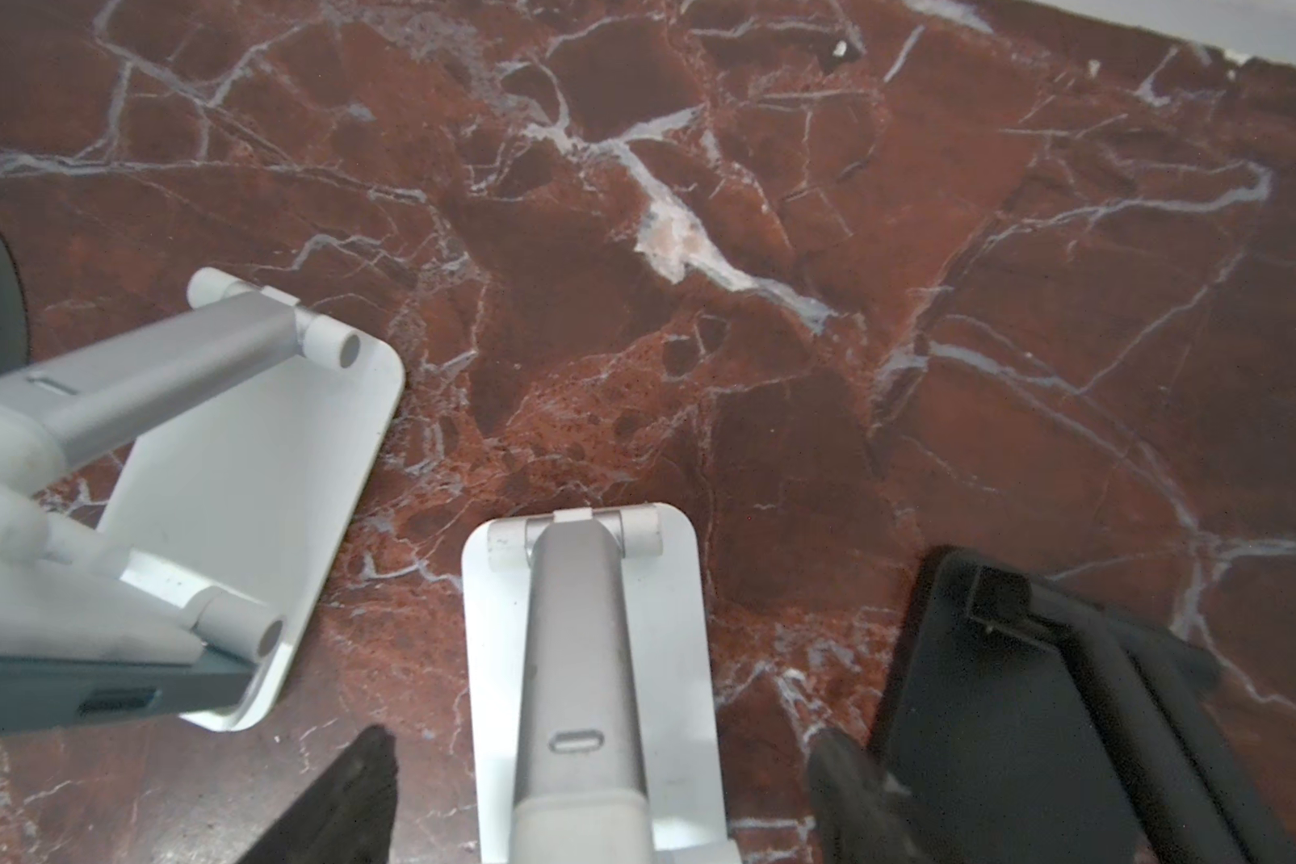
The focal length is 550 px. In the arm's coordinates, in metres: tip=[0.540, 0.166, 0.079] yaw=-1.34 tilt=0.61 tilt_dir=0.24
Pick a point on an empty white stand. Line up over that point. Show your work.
Empty white stand: pixel (597, 622)
Going straight down, the gripper lands at: (601, 752)
Offset right in the picture ~ -0.001 m
Offset up in the picture ~ 0.019 m
Picture right, in the arm's axes = (cos(yaw), sin(yaw)) = (cos(-1.34), sin(-1.34)) = (0.229, -0.973)
Picture up, in the arm's axes = (-sin(yaw), cos(yaw)) = (0.973, 0.229)
Move = offset right * picture right + offset up * picture up = -0.001 * (0.229, -0.973) + 0.019 * (0.973, 0.229) = (0.018, 0.005) m
Target = tip + move = (0.540, 0.166) + (0.018, 0.005) = (0.558, 0.171) m
Length of the move = sqrt(0.018**2 + 0.005**2) = 0.019 m
Lined up already (within 0.02 m)? 0.019 < 0.02, so yes
